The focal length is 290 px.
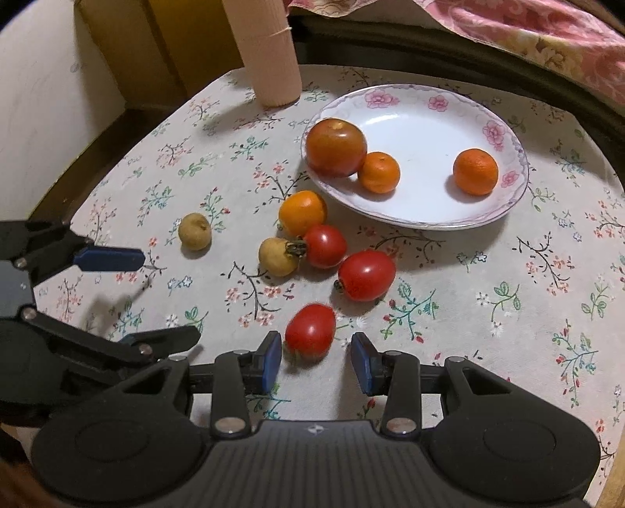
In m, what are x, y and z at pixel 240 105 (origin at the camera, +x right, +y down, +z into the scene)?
(-0.095, -0.210, 0.318)

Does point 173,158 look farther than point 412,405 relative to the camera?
Yes

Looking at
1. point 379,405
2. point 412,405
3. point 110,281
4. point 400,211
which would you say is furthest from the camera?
point 110,281

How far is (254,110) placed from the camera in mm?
305

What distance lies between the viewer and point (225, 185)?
0.816 ft

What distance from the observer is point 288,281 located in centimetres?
19.4

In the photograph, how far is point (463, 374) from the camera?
0.251 ft

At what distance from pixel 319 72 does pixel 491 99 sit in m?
0.21

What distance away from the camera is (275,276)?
0.647 ft

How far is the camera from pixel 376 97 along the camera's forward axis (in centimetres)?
24.1

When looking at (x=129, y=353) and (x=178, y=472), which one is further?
(x=129, y=353)

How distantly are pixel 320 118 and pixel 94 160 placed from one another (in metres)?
0.99

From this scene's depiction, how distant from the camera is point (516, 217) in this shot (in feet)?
0.61

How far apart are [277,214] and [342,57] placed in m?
0.24

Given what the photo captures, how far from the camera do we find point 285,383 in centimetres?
16.2

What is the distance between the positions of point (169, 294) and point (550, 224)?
30.7cm

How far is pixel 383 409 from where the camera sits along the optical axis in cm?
14.6

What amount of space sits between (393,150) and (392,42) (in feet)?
0.53

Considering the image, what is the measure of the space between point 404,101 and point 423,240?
154 millimetres

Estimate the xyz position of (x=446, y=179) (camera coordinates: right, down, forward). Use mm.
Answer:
(102, -72, 205)

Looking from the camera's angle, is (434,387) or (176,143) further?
(176,143)

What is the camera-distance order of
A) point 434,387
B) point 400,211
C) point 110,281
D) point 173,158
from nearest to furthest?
point 434,387
point 400,211
point 110,281
point 173,158

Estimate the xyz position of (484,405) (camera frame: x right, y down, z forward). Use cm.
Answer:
(4.2, 3.3, 5.7)
